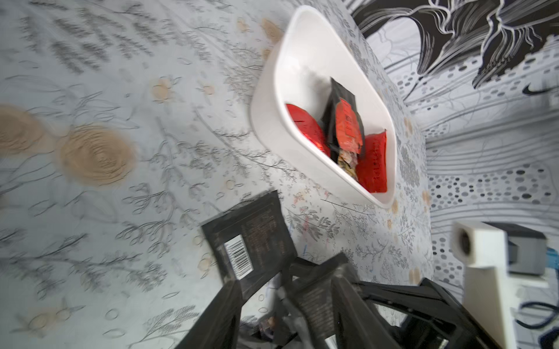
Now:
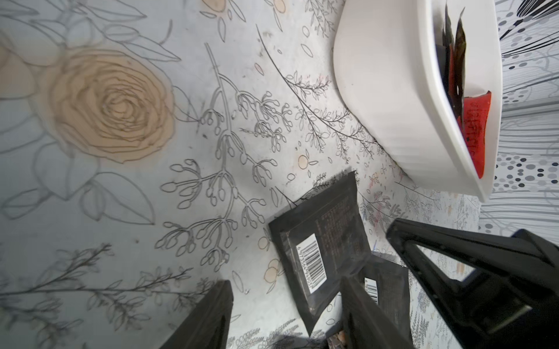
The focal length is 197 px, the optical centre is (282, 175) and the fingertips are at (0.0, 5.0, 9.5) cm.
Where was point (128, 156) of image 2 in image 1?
[103, 182]
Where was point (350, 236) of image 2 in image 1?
[275, 239]
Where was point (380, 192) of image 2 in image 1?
[306, 207]
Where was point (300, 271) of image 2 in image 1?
[228, 262]
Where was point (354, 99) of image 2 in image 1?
[266, 141]
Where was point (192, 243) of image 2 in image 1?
[141, 236]
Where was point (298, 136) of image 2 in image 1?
[225, 167]
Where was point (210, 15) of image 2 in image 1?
[160, 102]
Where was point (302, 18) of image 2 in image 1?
[226, 95]
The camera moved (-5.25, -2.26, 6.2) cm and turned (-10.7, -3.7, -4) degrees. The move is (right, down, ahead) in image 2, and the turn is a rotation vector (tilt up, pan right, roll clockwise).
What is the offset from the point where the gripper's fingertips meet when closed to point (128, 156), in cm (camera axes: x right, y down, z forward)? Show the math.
Same point in image 1: (103, 182)
Lens distortion: small, but non-square pixels can throw off triangulation
Depth by eye ≈ 7.7 cm
Right of the camera = (x - centre x) * depth / focal length = (128 - 282) * 7.7 / 197 = -6.0 cm
Down from the camera = (y - centre y) * depth / focal length = (156 - 175) * 7.7 / 197 = -0.7 cm
Offset = (right, down, depth) - fingertips = (-6.0, -0.7, 7.7) - (0.0, 5.0, 9.5) = (-6.0, -5.7, -1.8) cm
Would the fingertips close on that exact spot? no
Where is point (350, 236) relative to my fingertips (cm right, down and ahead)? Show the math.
Same point in image 1: (275, 239)
Lens distortion: small
Corrected for the turn = (275, 239) rotated by (10.7, 3.7, 4) degrees = (285, 200)
Parallax in x = 285 - 350 = -65 px
Pixels from centre = 285 - 282 = 3 px
Depth = (focal length * move right - pixels from centre * move ahead) / parallax = (197 * (-5.25) - 3 * 6.2) / (-65) = (-1034.25 - 18.6) / (-65) = -1052.85 / (-65) = 16.2 cm
Right of the camera ≈ 5.6 cm
Down from the camera ≈ 4.7 cm
Offset = (right, down, depth) - fingertips = (5.6, 4.7, 16.2) - (0.0, 5.0, 9.5) = (5.6, -0.3, 6.7) cm
Would the fingertips close on that exact spot? no
